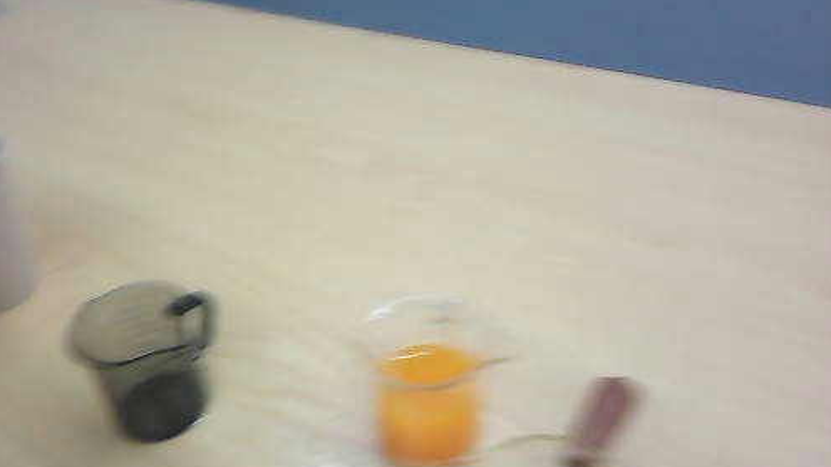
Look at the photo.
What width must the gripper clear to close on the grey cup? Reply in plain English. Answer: Just about 5.9 centimeters.
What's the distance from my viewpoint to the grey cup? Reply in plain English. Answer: Its depth is about 35.4 centimeters.
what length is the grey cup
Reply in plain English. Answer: 8.2 centimeters, roughly.
